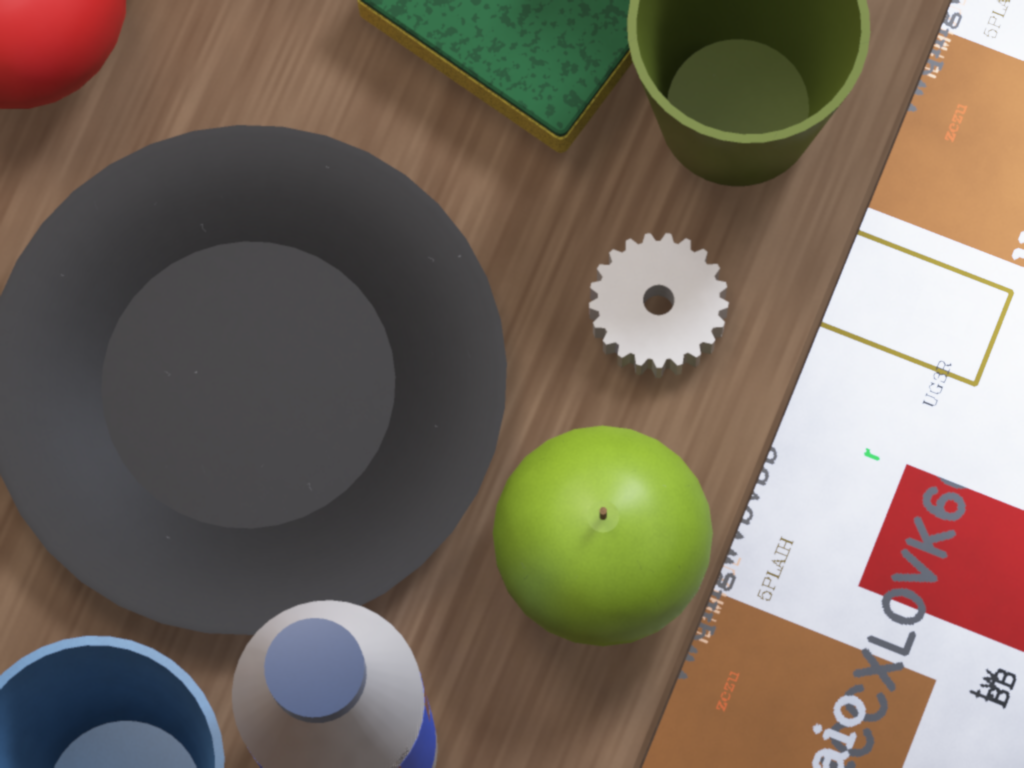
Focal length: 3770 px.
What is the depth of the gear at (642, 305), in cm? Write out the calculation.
Physical size: about 4.8 cm
Opposite edges: (589, 305), (727, 305)
Size in pixels = 727 - 589 = 138 px
Distance = focal length * physical size / size in pixels = 3770 * 4.8 / 138 = 131.1 cm
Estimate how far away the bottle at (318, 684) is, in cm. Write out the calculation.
Physical size: about 5.9 cm
Opposite edges: (233, 684), (422, 684)
Size in pixels = 422 - 233 = 189 px
Distance = focal length * physical size / size in pixels = 3770 * 5.9 / 189 = 117.7 cm
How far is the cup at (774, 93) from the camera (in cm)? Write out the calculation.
Physical size: about 6.7 cm
Opposite edges: (646, 93), (848, 93)
Size in pixels = 848 - 646 = 202 px
Distance = focal length * physical size / size in pixels = 3770 * 6.7 / 202 = 125.0 cm
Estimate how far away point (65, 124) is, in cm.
135.9
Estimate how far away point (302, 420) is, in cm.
132.9
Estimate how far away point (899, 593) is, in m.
2.08
